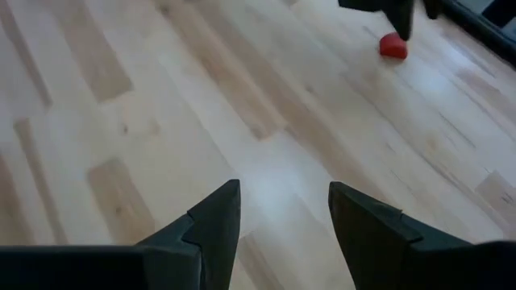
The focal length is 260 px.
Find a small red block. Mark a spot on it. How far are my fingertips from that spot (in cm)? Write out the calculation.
Where the fingertips would meet: at (287, 190), depth: about 10.9 cm
Small red block: at (393, 44), depth: about 37.4 cm
Ahead = object depth - fingertip depth = 37.4 - 10.9 = 26.5 cm
Right of the fingertips: about 17.7 cm
Down from the fingertips: about -16.5 cm
Total distance = sqrt(ahead^2 + right^2 + down^2) = sqrt(26.5^2 + 17.7^2 + (-16.5)^2) = 35.9 cm
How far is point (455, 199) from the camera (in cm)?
29.6
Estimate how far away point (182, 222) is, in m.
0.07
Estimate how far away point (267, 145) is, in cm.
30.6
